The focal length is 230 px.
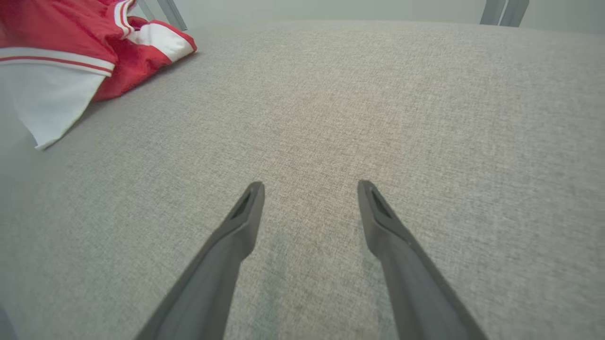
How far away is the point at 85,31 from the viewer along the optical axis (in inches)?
10.66

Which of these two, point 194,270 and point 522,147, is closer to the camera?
point 194,270

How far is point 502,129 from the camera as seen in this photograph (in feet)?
0.47

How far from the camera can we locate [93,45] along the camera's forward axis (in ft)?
0.90

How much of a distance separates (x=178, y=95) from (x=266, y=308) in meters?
0.24

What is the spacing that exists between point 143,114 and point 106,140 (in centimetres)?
4.6

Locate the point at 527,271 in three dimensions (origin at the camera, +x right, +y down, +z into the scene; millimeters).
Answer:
(98, 45, 98)

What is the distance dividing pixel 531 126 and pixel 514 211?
0.07m

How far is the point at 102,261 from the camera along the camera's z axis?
15.6cm

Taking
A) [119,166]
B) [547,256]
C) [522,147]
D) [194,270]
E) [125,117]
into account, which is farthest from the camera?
[125,117]

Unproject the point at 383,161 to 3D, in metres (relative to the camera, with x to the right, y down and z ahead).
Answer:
(0.051, -0.005, 0.147)

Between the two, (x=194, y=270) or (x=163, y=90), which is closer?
(x=194, y=270)

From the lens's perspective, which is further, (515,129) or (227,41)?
(227,41)

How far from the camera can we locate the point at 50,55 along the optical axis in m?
0.26

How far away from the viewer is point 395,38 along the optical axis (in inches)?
9.85

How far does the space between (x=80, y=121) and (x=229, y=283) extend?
0.35m

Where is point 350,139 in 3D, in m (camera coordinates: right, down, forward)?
(0.033, -0.021, 0.164)

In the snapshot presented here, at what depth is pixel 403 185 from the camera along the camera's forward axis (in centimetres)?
13.4

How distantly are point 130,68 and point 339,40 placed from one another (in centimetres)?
26.4

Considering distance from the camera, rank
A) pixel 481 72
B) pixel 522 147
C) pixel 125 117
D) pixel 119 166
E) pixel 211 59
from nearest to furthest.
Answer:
pixel 522 147 < pixel 481 72 < pixel 119 166 < pixel 125 117 < pixel 211 59

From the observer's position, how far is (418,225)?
4.70 inches

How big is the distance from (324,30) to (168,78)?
20.9cm

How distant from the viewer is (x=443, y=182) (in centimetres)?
13.0
